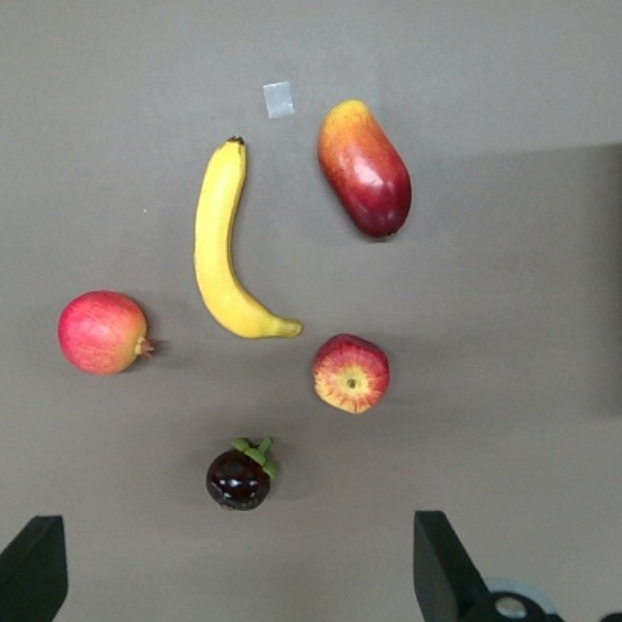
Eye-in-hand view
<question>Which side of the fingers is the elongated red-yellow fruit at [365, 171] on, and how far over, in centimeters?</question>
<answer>right: 8.0 centimeters</answer>
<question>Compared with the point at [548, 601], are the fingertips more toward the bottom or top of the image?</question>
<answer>top</answer>
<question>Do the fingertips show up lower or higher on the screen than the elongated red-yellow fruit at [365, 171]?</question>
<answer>lower</answer>
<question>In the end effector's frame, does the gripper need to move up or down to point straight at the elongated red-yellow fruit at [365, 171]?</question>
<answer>up</answer>
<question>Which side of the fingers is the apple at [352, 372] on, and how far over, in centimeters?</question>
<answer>right: 7.2 centimeters</answer>
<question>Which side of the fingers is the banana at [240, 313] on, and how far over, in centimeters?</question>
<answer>left: 2.7 centimeters</answer>
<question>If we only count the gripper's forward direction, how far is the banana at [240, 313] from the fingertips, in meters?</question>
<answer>approximately 0.379 meters</answer>
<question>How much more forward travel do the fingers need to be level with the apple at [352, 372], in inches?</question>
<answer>approximately 13.8 inches</answer>
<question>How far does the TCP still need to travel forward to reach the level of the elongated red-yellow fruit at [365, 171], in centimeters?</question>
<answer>approximately 34.0 centimeters</answer>
